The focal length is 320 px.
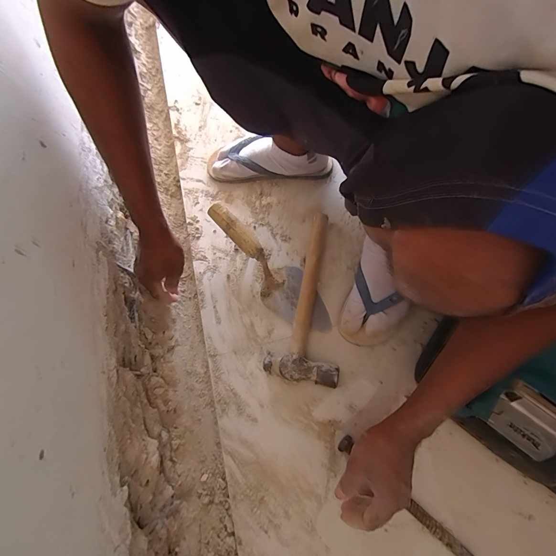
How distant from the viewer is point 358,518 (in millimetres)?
385

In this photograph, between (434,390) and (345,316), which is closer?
(434,390)

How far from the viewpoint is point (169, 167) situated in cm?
74.3

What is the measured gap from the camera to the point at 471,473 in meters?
0.466

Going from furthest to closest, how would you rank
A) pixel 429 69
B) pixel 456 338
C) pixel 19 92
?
pixel 456 338 → pixel 19 92 → pixel 429 69

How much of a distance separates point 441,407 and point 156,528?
14.91 inches

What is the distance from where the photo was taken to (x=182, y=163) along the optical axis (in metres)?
0.708

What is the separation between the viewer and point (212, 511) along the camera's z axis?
487mm

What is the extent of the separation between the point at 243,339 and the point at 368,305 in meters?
0.221

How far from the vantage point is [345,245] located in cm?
61.0

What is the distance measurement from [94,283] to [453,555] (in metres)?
0.586

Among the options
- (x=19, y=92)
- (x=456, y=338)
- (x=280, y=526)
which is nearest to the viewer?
(x=19, y=92)

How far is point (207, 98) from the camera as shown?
2.550 feet

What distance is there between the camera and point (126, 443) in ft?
1.162

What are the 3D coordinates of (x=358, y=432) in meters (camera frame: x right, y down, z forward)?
(0.123, 0.236, 0.486)

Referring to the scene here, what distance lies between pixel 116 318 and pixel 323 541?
41.4 centimetres

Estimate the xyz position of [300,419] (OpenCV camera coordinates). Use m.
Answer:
(0.036, 0.222, 0.498)

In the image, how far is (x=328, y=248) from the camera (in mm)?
610

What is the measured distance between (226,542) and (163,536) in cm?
11.2

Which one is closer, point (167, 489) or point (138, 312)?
point (167, 489)

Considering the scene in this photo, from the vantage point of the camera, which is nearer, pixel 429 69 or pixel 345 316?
pixel 429 69

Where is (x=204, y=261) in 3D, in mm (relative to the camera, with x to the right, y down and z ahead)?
(-142, -31, 612)

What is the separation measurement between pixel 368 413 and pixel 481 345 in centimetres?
21.5
